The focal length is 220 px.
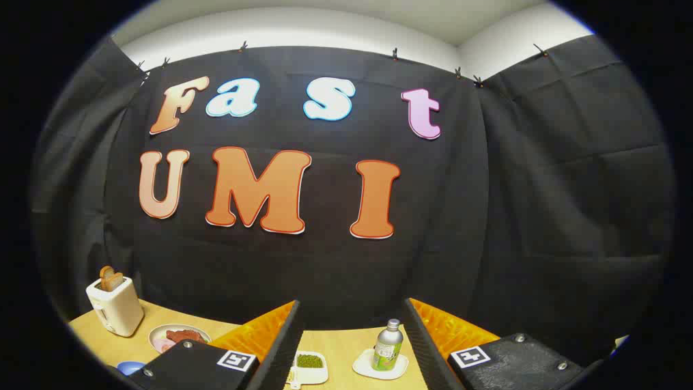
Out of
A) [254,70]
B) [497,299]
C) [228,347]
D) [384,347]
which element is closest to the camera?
[228,347]

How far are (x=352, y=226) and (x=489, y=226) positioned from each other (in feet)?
1.715

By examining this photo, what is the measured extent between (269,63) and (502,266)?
50.49 inches

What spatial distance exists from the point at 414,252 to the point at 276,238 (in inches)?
18.98

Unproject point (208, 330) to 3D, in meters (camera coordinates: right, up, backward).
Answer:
(-0.431, -0.460, -0.461)

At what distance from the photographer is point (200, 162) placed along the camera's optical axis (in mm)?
661

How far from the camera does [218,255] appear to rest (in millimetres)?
647

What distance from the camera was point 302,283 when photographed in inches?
26.79

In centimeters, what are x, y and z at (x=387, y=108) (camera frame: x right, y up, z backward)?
(15.2, 38.0, -78.2)

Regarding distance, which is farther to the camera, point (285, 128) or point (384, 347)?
point (285, 128)

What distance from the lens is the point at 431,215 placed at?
2.528ft

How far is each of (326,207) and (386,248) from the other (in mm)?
261

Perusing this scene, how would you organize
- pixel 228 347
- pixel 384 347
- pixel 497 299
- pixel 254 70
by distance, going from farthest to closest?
pixel 254 70, pixel 497 299, pixel 384 347, pixel 228 347

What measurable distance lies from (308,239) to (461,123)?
0.785 metres

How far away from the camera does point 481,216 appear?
2.404 ft

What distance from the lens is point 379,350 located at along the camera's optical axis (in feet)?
1.162

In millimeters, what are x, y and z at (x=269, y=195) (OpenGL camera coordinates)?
(-247, 3, -689)

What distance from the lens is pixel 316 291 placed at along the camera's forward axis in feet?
2.247

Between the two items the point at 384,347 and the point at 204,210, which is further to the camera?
the point at 204,210

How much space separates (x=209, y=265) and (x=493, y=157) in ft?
3.798

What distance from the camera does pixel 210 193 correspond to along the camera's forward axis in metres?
0.659

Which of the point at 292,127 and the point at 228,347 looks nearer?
the point at 228,347

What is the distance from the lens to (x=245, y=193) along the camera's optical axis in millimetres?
677
